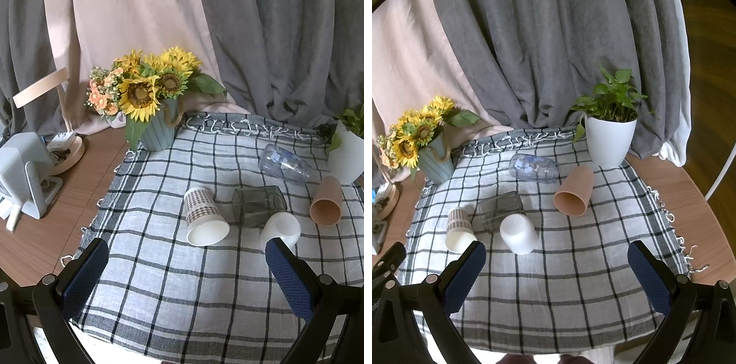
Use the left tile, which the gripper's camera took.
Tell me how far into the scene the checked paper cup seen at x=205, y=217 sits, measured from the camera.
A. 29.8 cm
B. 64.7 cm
A. 29.8 cm
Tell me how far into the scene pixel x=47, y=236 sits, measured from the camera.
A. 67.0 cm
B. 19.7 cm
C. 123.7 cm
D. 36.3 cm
D. 36.3 cm
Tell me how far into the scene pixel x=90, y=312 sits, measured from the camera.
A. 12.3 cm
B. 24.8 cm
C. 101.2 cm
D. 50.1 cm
B. 24.8 cm
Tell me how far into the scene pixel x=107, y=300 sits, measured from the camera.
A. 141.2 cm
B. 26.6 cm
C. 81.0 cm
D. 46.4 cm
B. 26.6 cm
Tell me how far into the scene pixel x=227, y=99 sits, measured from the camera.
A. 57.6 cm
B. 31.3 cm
A. 57.6 cm
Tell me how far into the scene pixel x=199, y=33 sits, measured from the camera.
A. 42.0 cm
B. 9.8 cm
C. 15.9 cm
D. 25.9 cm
A. 42.0 cm
